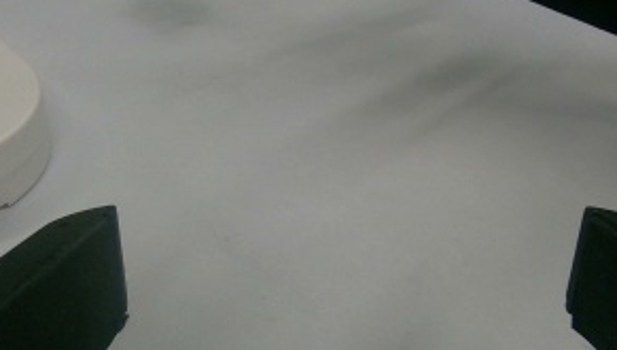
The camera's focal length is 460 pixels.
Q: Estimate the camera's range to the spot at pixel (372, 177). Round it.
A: 24 centimetres
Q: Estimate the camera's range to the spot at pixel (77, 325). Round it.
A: 7 centimetres
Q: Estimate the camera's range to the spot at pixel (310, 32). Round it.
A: 35 centimetres
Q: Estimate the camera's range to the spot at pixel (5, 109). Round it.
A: 17 centimetres
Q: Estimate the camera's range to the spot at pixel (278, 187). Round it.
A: 22 centimetres
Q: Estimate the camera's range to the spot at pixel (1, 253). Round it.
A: 16 centimetres
